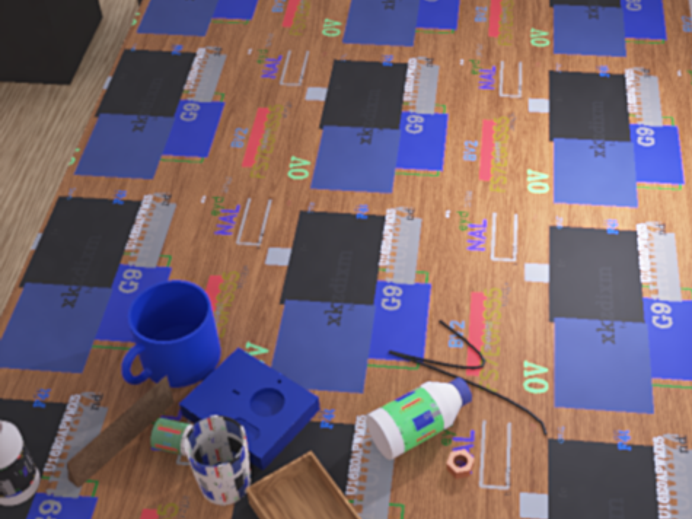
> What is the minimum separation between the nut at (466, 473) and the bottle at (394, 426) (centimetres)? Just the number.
2.6
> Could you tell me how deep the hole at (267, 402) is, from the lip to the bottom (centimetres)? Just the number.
1.0
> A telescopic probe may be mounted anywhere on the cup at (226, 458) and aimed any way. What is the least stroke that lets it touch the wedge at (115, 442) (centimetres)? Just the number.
8.9
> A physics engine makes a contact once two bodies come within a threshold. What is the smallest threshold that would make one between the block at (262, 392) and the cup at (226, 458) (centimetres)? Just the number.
0.7
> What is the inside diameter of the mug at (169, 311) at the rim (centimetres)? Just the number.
8.6
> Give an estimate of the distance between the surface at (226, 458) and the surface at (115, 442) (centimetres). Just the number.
12.1
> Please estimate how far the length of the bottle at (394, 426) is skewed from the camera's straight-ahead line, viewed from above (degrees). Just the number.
62
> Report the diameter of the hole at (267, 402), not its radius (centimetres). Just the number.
3.9
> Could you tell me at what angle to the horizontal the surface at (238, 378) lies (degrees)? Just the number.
0
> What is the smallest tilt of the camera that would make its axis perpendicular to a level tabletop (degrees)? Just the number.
43
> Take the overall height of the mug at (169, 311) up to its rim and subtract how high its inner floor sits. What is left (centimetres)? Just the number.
7.7
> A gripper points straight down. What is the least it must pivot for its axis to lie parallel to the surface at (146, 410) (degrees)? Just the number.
0
